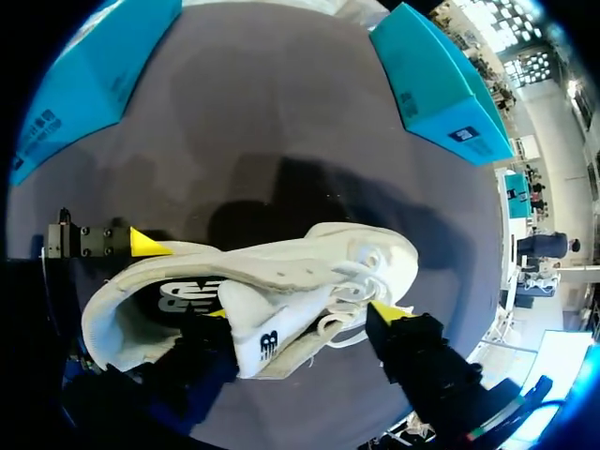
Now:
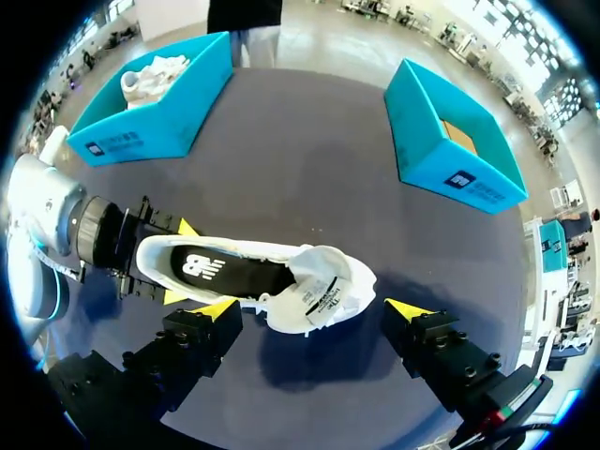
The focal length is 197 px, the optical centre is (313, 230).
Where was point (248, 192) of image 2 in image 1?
[225, 154]
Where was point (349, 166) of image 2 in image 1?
[352, 110]
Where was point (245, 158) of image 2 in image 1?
[210, 106]
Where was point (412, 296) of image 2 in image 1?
[428, 257]
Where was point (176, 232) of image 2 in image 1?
[128, 253]
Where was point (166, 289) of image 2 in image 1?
[152, 354]
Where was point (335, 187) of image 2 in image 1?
[342, 136]
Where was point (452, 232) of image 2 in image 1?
[451, 186]
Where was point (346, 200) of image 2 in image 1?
[358, 153]
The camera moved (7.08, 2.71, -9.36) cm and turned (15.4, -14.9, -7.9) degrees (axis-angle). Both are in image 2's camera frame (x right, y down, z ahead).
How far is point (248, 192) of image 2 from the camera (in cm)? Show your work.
In image 1: (225, 154)
Lens distortion: too large to triangulate
Depth: about 29.5 cm
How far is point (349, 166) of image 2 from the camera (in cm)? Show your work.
In image 1: (352, 110)
Lens distortion: too large to triangulate
Depth: about 33.8 cm
